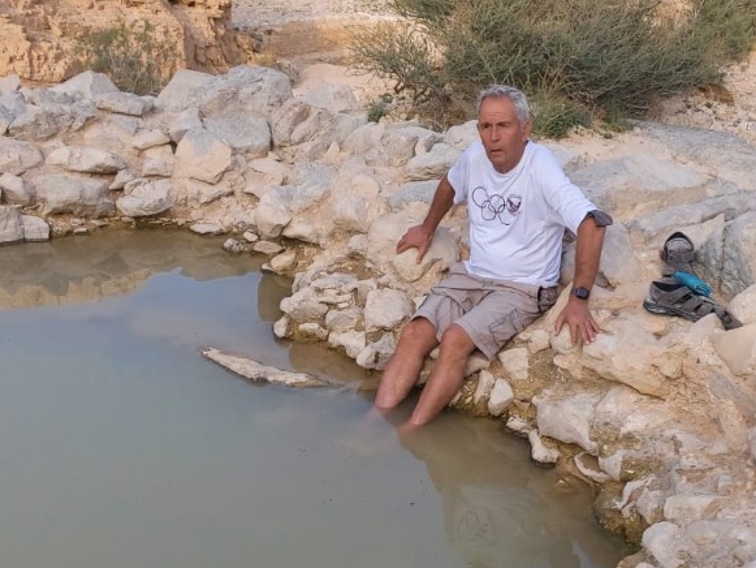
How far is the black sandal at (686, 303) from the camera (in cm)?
396.5
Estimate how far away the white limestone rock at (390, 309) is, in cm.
462.5
